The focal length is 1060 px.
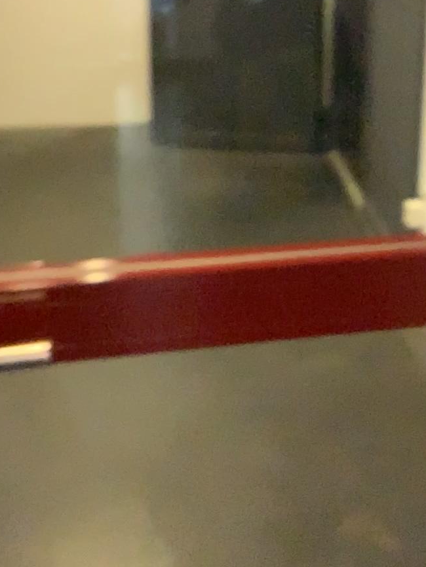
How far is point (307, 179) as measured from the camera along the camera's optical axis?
4.83 meters

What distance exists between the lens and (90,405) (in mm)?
3074

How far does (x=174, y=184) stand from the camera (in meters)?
4.88

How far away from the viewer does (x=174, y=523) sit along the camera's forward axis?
2.56m

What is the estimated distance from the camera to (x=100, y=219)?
4.40m

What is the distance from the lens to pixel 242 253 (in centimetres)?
113

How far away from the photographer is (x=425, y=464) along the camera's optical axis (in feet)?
9.07

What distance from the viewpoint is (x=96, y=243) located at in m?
4.08

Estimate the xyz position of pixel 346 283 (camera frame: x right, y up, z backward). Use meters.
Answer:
(0.15, 0.00, -1.16)

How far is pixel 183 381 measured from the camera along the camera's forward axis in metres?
3.22

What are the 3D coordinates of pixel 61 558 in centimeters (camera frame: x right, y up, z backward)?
(-33, -60, -245)
